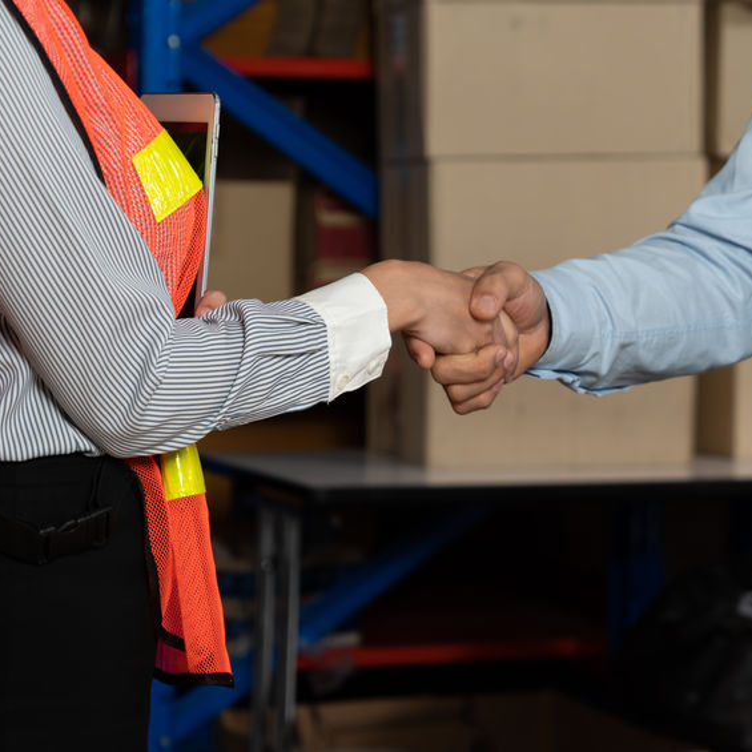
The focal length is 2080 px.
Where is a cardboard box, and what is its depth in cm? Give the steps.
Pixel: (533, 241)
Endpoints: (519, 465), (538, 161)
Apparent size = √((538 − 519)² + (465 − 161)²) = 305 px
Real size ≈ 45.5 cm
Distance from the camera = focal length × real size / apparent size = 2080 × 45.5 / 305 = 310.3 cm
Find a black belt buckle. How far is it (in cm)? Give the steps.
Pixel: (76, 535)
Endpoints: (40, 550), (113, 519)
Apparent size = √((113 − 40)² + (550 − 519)²) = 79 px
Real size ≈ 6.3 cm
Distance from the camera = focal length × real size / apparent size = 2080 × 6.3 / 79 = 165.9 cm
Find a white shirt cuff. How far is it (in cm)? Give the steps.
Pixel: (352, 330)
Endpoints: (345, 277), (358, 387)
Apparent size = √((358 − 345)² + (387 − 277)²) = 111 px
Real size ≈ 9.2 cm
Distance from the camera = focal length × real size / apparent size = 2080 × 9.2 / 111 = 172.4 cm
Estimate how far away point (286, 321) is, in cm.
166.3
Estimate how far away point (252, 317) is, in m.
1.657
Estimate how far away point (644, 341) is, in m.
2.034
